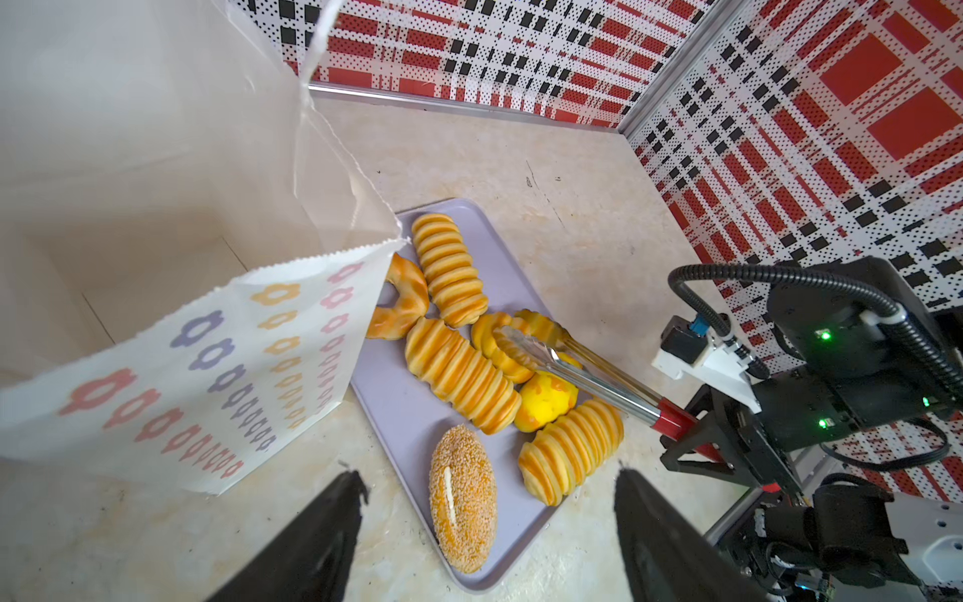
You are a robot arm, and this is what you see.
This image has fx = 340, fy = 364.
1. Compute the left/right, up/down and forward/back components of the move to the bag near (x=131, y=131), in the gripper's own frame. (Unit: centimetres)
23.8 centimetres to the left / 7.9 centimetres up / 19.1 centimetres forward
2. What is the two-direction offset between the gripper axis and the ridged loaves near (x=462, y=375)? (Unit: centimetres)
2.4 centimetres to the left / 14.0 centimetres down
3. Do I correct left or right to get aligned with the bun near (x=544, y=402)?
right
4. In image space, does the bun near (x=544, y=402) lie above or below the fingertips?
above
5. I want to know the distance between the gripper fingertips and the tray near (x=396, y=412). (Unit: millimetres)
282 millimetres
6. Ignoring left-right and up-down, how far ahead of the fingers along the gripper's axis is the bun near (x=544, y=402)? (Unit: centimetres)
23.6 centimetres
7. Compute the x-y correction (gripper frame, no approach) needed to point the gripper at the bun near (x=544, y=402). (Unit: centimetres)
6.8 centimetres to the right / 18.7 centimetres down
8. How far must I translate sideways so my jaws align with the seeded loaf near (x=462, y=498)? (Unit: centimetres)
2.1 centimetres to the left
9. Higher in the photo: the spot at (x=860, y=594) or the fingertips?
the fingertips
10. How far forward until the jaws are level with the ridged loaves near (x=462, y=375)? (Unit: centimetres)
22.3 centimetres
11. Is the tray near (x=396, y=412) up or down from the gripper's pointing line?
down
